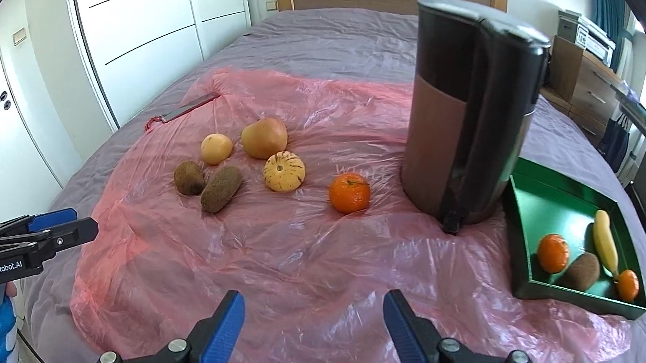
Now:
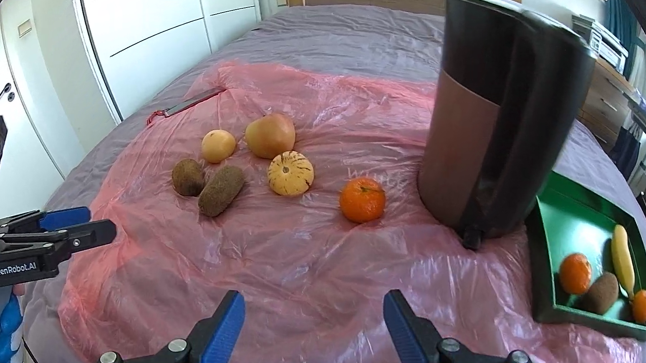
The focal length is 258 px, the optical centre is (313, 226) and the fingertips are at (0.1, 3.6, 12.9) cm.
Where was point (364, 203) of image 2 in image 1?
[350, 195]
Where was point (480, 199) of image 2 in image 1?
[452, 188]
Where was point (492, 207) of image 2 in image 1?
[461, 192]
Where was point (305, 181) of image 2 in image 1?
[297, 177]
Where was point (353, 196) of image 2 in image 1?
[341, 189]
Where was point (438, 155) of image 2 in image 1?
[416, 151]
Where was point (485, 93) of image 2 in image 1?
[456, 94]
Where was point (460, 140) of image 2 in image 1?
[434, 136]
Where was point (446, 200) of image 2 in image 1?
[426, 190]
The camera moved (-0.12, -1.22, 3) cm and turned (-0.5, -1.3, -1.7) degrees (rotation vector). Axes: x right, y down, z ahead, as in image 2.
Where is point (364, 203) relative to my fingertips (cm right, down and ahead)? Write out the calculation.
Match in image 1: (350, 195)
Lens distortion: small
With the camera's turn undone = (350, 195) rotated by (0.5, 1.3, 1.7) degrees = (357, 194)
Shift in y = 194 − 203 = -9 px, too small to triangulate
Depth by eye ≈ 24.9 cm
Right of the camera = (x − centre x) × depth / focal length = (364 − 313) × 24.9 / 258 = 4.9 cm
Down from the camera = (y − centre y) × depth / focal length = (203 − 226) × 24.9 / 258 = -2.2 cm
From the fingertips = (right, down, depth) − fingertips = (4.9, -2.2, 24.9) − (0.1, 3.6, 12.9) = (4.8, -5.8, 12.0) cm
Between the fingers? no
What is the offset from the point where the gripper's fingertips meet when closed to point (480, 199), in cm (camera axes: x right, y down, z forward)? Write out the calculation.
Match in image 1: (452, 188)
Lens distortion: too large to triangulate
Depth by eye ≈ 18.0 cm
Right of the camera ≈ 13.8 cm
Down from the camera ≈ -2.2 cm
From the fingertips = (right, down, depth) − fingertips = (13.8, -2.2, 18.0) − (0.1, 3.6, 12.9) = (13.7, -5.8, 5.1) cm
Between the fingers? no
